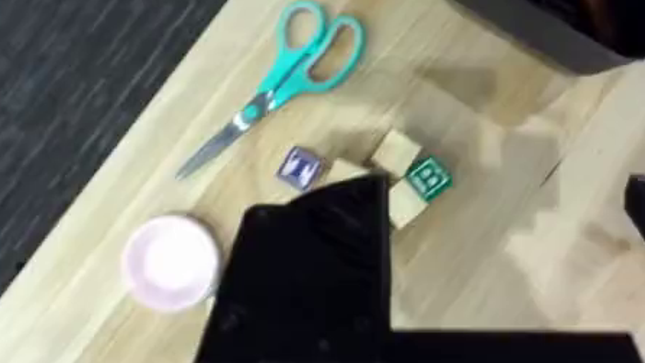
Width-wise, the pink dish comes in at 3 inches.
